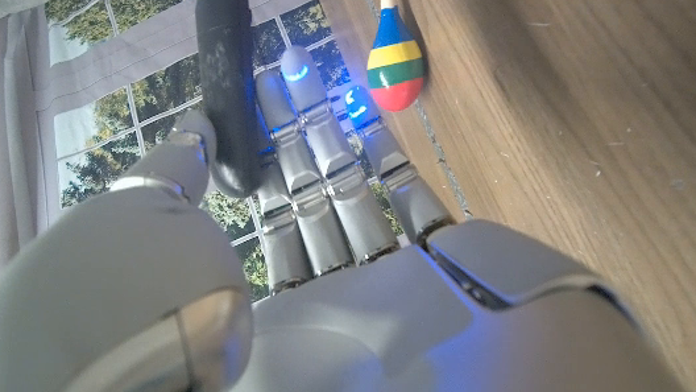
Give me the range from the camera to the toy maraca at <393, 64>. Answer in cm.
28.8
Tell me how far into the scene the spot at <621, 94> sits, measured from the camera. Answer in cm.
14.2
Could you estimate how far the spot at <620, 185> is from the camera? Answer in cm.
15.8
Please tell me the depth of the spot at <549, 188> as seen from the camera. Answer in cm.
20.4
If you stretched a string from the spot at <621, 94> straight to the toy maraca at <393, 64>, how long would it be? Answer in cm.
18.2
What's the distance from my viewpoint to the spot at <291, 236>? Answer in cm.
12.3
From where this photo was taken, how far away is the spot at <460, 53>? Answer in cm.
24.6
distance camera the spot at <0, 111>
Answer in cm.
65.8
